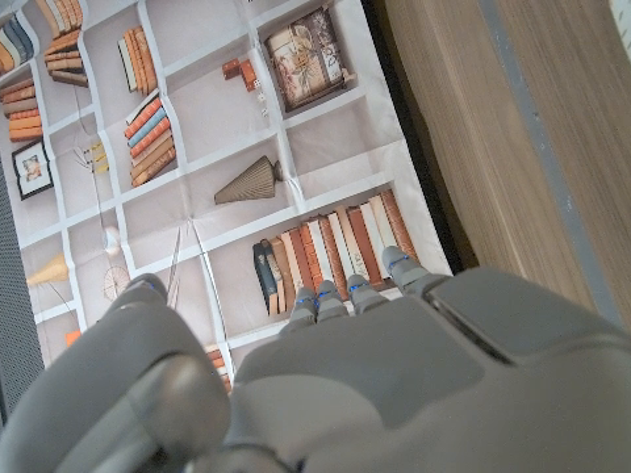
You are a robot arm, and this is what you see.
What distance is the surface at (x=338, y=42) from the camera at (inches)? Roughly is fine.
The surface at (x=338, y=42) sits about 21in away.
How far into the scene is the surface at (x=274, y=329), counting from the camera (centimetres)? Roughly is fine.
The surface at (x=274, y=329) sits about 49cm away.
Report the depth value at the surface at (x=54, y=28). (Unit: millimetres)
Roughly 607mm.
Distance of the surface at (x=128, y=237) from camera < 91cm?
yep
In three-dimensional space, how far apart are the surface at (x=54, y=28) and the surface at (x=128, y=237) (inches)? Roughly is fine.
I'd say 19in.
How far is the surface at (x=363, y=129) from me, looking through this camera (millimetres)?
I'd estimate 508mm.
